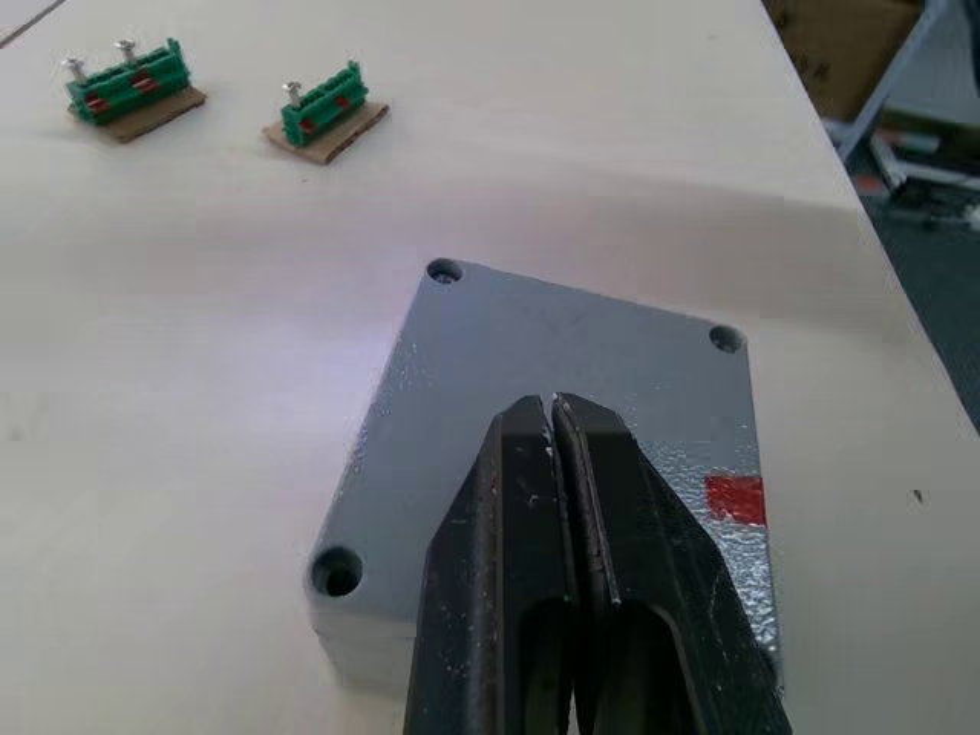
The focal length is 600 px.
Q1. To crop away whatever lies beyond the screw at [124, 45], on the side opposite the green connector block at [325, 106], which edge of the image would you trim, left or right?
A1. Left.

Q2. If the arm must stay on the far side of the green connector block at [325, 106] from the screw at [124, 45], which side of the green connector block at [325, 106] should it be on, left or right?
A2. Right.

